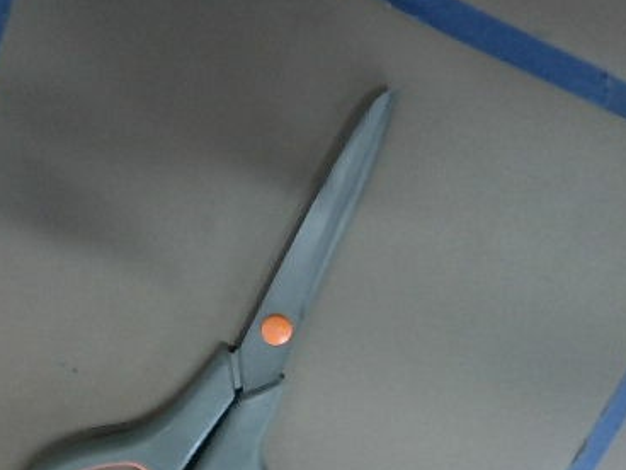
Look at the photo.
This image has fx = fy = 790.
Q: Give the true size of the blade @ <305, 263> along its longest axis. [m] Round it. Digits only.
A: 0.10
Q: How far does the camera sit from the blade @ <305, 263>? [m] Round it. Digits only.
A: 0.24
Q: Tell me the distance from the viewpoint to the handle @ <228, 462>. [m] Round it. Digits only.
A: 0.26
